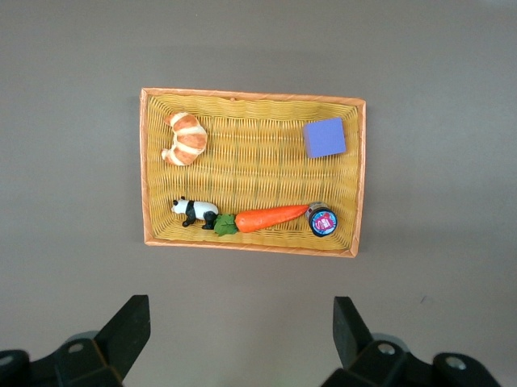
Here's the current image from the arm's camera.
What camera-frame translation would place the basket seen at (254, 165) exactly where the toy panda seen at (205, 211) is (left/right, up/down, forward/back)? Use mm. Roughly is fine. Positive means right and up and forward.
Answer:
(-92, -89, -15)
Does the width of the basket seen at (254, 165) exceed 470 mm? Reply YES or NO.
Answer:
NO.
